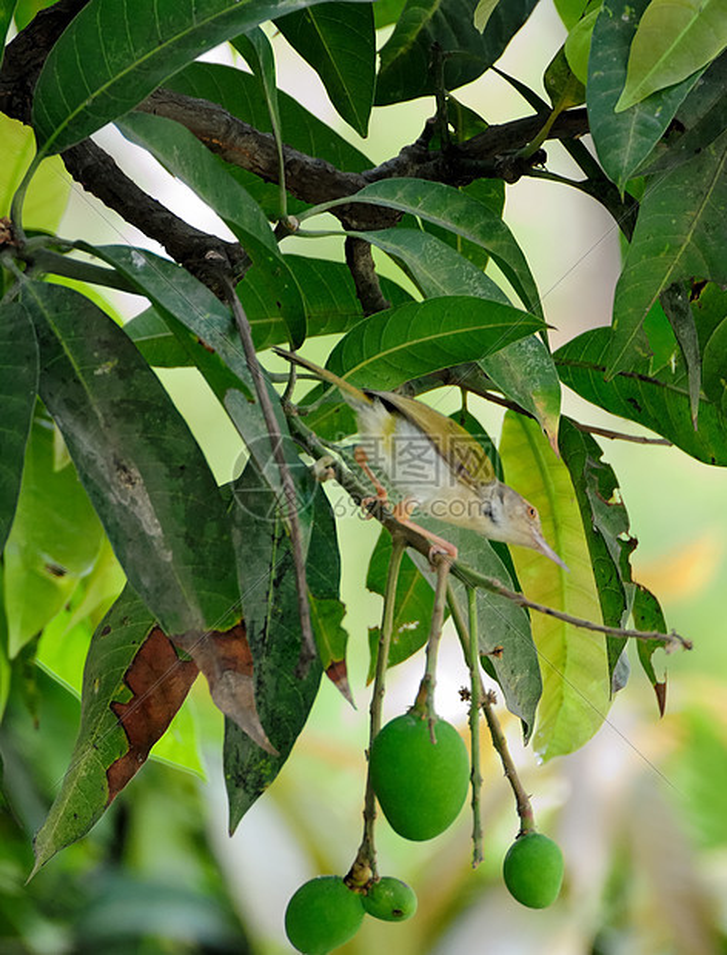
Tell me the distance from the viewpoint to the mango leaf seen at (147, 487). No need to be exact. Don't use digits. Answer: Twenty inches.
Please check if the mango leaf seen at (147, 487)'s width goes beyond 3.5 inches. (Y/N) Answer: N.
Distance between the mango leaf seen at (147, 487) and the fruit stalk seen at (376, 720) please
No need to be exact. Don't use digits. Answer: Four inches.
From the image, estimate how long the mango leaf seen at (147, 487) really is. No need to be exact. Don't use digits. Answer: Seven inches.
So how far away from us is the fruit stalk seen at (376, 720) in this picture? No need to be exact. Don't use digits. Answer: Twenty inches.
